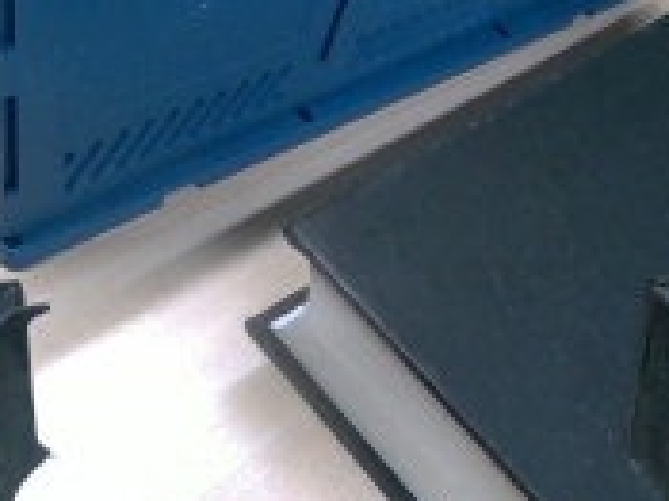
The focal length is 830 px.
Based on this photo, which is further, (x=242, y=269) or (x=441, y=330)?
(x=242, y=269)

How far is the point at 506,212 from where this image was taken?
0.169 metres

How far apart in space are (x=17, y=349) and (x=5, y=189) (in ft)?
0.257

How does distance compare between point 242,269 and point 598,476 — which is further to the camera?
point 242,269

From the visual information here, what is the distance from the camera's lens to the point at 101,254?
18.0cm

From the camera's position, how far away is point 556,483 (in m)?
0.136

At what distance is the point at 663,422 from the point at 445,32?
0.169 metres

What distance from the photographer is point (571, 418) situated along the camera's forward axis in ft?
0.475

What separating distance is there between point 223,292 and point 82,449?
0.048 meters

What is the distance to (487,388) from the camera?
0.143 m

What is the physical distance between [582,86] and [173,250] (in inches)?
4.04

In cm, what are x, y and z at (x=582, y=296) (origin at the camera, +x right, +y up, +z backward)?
(4.6, -0.9, -16.2)

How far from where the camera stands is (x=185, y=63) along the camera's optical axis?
0.164 m

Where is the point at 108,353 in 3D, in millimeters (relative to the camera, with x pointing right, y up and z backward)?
(-47, -21, -167)

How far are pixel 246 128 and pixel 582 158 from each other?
7.7 cm

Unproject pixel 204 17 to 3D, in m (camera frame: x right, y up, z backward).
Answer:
(-0.025, 0.045, -0.159)

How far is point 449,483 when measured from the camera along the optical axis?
15.2 cm

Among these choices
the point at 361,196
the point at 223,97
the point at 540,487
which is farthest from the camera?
the point at 223,97

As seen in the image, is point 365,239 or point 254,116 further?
point 254,116

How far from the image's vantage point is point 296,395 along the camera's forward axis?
0.574 feet

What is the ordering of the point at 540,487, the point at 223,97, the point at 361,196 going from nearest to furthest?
the point at 540,487
the point at 361,196
the point at 223,97

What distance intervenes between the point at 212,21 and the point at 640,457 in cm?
10.9

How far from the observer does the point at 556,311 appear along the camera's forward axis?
15.8 centimetres
